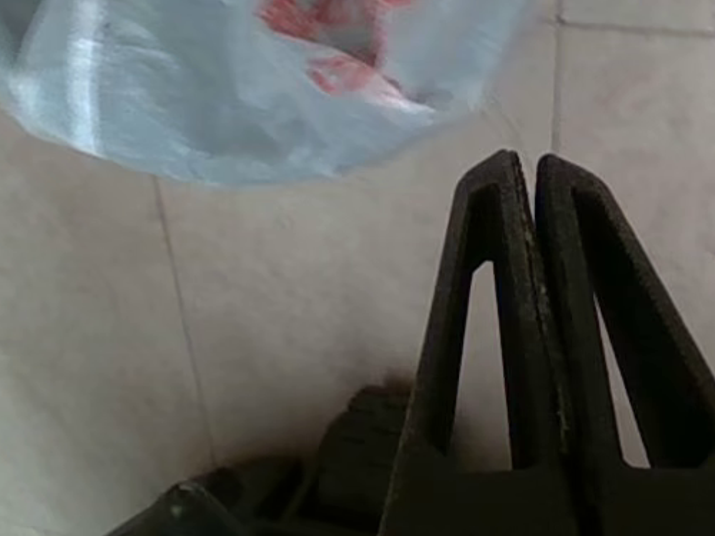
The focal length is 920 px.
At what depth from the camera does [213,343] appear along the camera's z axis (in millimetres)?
798

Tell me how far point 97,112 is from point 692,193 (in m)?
0.37

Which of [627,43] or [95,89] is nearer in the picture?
[95,89]

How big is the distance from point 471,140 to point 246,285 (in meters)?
0.24

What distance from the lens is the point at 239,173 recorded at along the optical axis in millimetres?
324

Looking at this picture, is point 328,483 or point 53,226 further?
point 53,226

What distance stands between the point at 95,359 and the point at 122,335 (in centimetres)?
5.3

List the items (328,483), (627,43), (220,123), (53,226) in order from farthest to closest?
(53,226) > (328,483) > (627,43) > (220,123)

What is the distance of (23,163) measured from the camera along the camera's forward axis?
0.77 metres

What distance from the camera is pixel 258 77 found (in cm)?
30.4

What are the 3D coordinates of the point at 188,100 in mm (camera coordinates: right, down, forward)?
(-57, -58, 325)

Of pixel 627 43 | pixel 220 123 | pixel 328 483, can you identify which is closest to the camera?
pixel 220 123

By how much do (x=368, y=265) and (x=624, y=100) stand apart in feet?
0.76

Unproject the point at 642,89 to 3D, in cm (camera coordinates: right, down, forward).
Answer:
(17.0, -10.7, 53.2)

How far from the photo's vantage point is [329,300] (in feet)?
2.36

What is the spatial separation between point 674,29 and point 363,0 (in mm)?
279

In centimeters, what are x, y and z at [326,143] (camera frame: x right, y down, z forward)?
(-0.9, -4.0, 29.6)

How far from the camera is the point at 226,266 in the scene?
74.3cm

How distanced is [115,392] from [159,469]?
0.10 meters

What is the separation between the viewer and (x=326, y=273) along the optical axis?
70.6 centimetres

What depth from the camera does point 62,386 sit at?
915 mm

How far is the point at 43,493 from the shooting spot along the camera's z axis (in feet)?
3.39

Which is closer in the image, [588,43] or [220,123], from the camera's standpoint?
[220,123]
